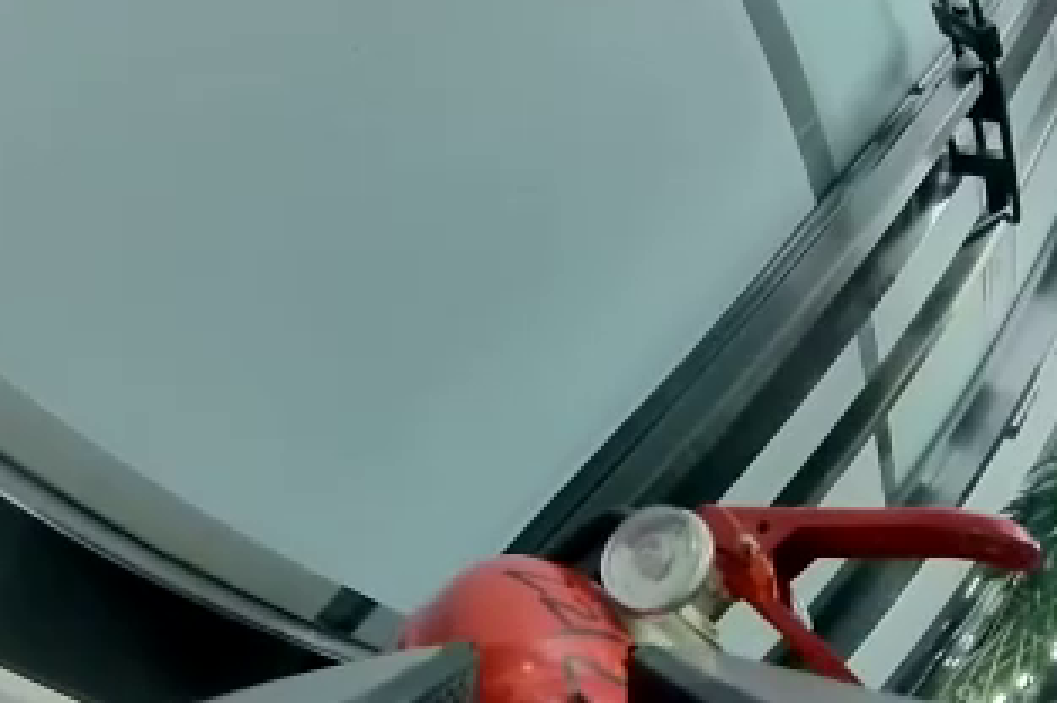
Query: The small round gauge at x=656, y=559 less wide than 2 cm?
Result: no
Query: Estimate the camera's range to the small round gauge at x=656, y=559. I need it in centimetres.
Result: Approximately 14.5 cm.
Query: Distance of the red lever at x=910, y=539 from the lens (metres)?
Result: About 0.120 m.
